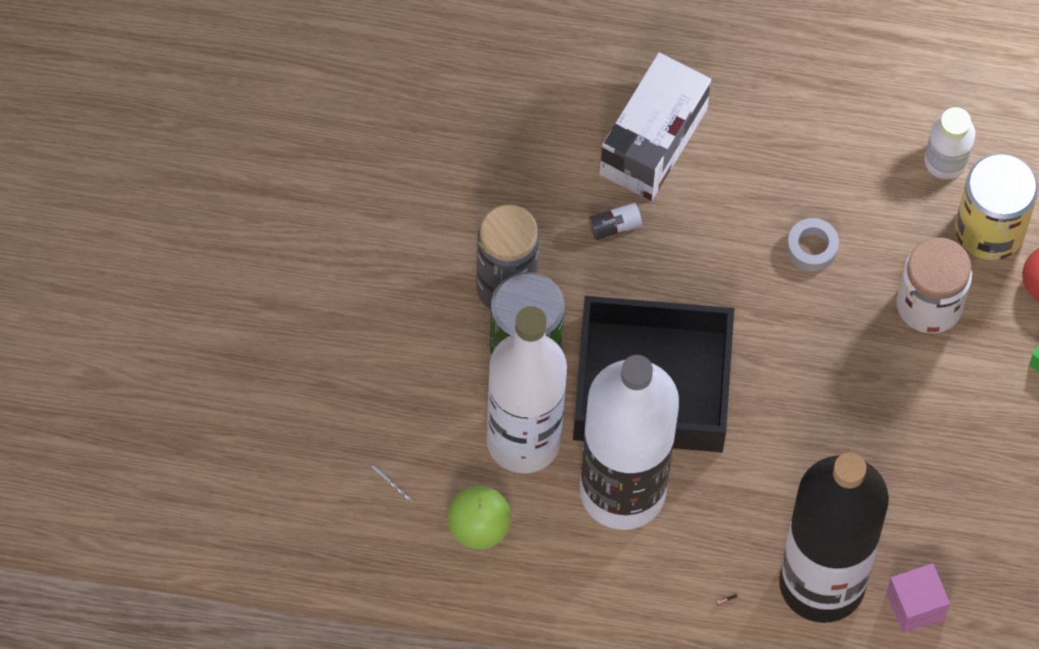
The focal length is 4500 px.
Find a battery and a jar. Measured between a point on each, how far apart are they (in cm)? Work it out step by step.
Battery: at (615, 221), depth ≈ 466.1 cm
Jar: at (505, 248), depth ≈ 451.6 cm
Offset across the image ≈ 11.8 cm
Depth offset = 466.1 - 451.6 = 14.5 cm
Distance = sqrt(offset across the image^2 + depth offset^2) = sqrt(11.8^2 + 14.5^2) = 18.7 cm
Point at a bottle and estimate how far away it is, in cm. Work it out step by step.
Location: (950, 144)
Opposite edges: (930, 138), (971, 148)
Size in pixels = sqrt((971 - 930)^2 + (148 - 138)^2) = 42 px
Physical size ≈ 4.4 cm
Distance from the camera = focal length * physical size / size in pixels = 4500 * 4.4 / 42 = 471.4 cm
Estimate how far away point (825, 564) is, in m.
4.37
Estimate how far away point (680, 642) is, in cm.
450.5
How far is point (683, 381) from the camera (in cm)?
461.5
